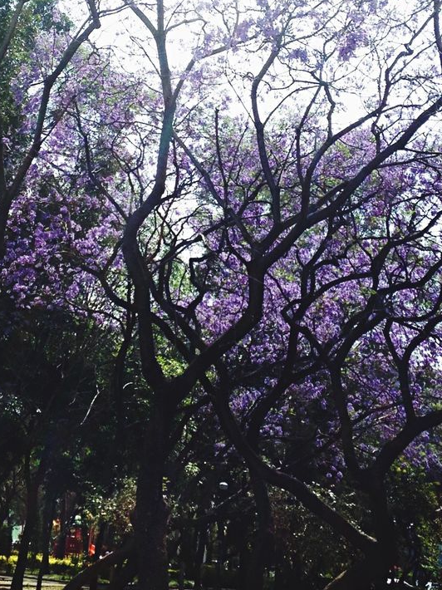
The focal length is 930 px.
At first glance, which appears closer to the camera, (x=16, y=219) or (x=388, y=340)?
(x=388, y=340)

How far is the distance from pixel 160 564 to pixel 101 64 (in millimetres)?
7843

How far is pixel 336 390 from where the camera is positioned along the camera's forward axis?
13913mm

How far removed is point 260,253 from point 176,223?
15.2 feet

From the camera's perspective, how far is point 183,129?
555 inches

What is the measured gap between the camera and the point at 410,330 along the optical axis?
615 inches

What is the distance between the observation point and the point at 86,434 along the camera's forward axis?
95.6 feet

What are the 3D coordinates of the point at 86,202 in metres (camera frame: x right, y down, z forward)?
(-2.37, -1.63, 16.29)

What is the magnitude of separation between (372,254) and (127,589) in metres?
19.3

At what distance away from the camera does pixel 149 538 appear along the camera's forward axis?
31.5 ft

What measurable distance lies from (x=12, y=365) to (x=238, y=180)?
491 inches

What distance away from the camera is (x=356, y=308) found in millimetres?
16222

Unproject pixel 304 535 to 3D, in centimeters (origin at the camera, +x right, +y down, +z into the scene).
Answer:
(207, 599, 2423)

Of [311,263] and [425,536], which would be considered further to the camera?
[425,536]

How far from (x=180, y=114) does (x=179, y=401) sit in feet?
17.7

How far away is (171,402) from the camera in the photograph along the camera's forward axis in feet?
33.3

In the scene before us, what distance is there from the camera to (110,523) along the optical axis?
24589mm

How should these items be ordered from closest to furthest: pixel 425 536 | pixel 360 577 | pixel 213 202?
pixel 360 577
pixel 213 202
pixel 425 536

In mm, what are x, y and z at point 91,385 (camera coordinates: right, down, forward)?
(-3774, 2637, 27438)

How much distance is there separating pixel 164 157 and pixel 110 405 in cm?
1558

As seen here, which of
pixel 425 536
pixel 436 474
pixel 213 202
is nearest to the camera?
pixel 213 202

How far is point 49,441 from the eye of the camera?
88.8 ft

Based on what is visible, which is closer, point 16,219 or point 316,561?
point 16,219
